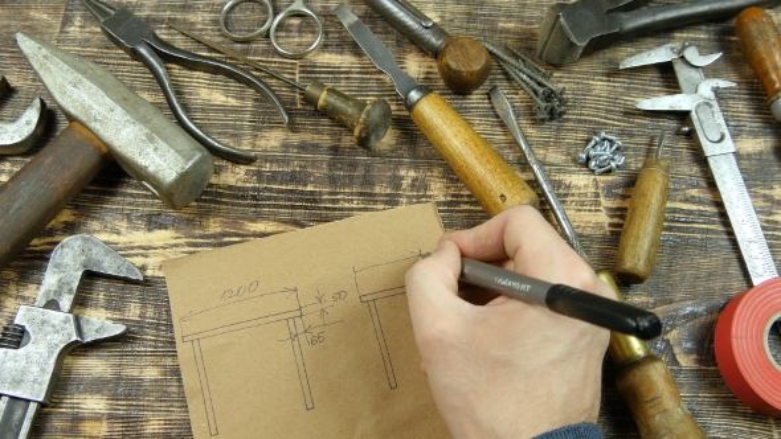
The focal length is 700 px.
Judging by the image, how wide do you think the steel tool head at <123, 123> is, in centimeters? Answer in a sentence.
To fit around the steel tool head at <123, 123>, the fingers should spread 3.7 centimeters.
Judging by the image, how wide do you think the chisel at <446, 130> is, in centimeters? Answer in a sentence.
To fit around the chisel at <446, 130>, the fingers should spread 2.5 centimeters.
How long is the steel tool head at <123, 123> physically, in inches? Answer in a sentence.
The longest side of the steel tool head at <123, 123> is approximately 6.0 inches.
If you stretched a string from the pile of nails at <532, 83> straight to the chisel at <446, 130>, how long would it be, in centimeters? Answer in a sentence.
In the real scene, the pile of nails at <532, 83> and the chisel at <446, 130> are separated by 8.7 centimeters, point to point.
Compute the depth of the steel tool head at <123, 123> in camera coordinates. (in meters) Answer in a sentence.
The steel tool head at <123, 123> sits 0.441 meters from the camera.
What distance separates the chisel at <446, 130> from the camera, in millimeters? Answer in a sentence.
Along the camera's viewing axis, the chisel at <446, 130> is 462 millimeters out.
